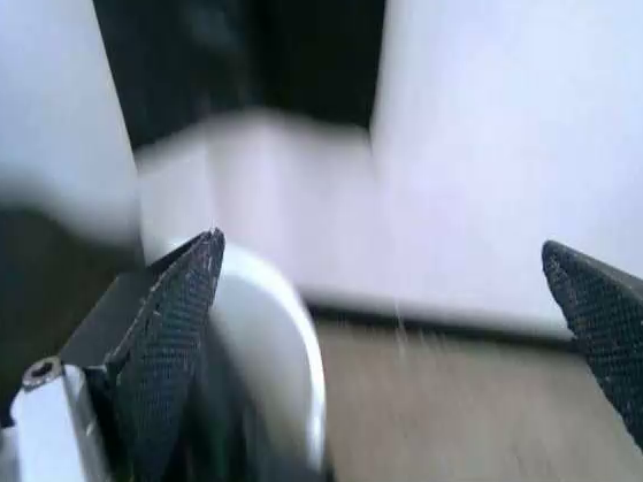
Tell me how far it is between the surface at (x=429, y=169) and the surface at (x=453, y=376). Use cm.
28.9

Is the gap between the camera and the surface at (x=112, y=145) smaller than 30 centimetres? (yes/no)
No.

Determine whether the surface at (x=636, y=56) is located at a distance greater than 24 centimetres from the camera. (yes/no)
Yes.

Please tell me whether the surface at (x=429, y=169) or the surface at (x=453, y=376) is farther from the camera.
surface at (x=453, y=376)

